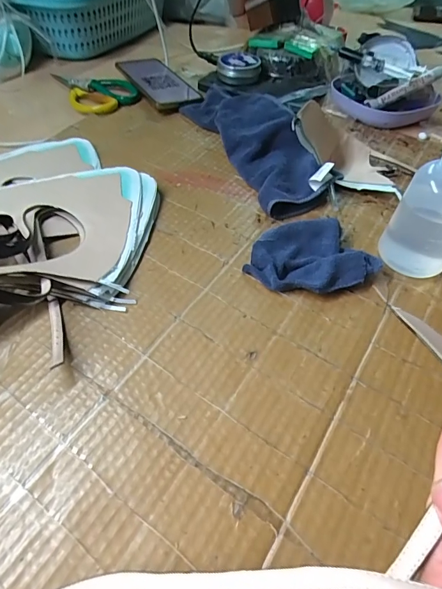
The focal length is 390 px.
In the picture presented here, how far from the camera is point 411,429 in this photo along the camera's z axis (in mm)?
275

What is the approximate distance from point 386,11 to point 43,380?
1144mm

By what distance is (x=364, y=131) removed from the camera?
542 mm

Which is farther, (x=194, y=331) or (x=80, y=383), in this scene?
(x=194, y=331)

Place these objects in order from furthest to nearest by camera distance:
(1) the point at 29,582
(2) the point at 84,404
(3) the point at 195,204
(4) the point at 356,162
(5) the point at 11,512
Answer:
1. (4) the point at 356,162
2. (3) the point at 195,204
3. (2) the point at 84,404
4. (5) the point at 11,512
5. (1) the point at 29,582

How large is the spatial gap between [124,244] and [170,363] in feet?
0.43

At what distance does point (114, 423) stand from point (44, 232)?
22.4 centimetres

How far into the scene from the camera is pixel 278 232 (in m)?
0.38

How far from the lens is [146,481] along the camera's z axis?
25.0cm

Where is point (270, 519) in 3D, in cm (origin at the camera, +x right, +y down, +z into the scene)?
(3.0, 13.9, 23.8)

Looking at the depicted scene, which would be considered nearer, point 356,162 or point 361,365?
point 361,365

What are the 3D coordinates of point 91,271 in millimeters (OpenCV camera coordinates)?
(-112, -20, 336)

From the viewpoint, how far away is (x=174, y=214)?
42.3 cm

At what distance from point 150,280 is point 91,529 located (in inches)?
7.96

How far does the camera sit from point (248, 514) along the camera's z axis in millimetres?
240

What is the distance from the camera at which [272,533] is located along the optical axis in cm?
23.4

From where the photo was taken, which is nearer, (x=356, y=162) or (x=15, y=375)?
(x=15, y=375)

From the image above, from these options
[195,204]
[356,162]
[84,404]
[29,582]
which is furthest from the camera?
[356,162]

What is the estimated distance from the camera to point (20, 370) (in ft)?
0.98

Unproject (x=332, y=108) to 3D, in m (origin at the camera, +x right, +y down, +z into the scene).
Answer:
(0.176, -0.292, 0.609)

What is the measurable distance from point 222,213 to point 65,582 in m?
0.34

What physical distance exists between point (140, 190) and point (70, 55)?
0.45m

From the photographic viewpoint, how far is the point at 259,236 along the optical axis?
0.40 metres
